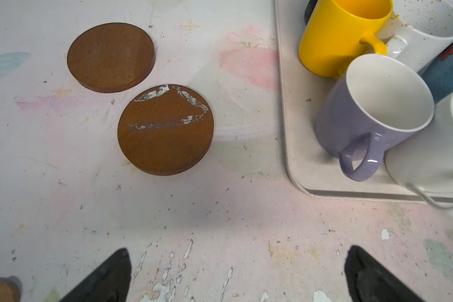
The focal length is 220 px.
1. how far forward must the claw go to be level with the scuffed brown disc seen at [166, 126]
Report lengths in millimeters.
About 174 mm, forward only.
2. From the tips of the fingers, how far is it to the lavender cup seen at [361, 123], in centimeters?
About 16.9 cm from the lavender cup seen at [361, 123].
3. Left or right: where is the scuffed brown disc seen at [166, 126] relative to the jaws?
Left.
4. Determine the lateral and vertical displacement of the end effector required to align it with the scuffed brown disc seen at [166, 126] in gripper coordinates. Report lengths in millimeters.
The alignment correction needed for the scuffed brown disc seen at [166, 126] in gripper coordinates is 82 mm to the left and 26 mm down.
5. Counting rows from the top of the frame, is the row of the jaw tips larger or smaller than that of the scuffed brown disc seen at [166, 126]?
The row number is larger for the jaw tips.
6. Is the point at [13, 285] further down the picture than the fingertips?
Yes.
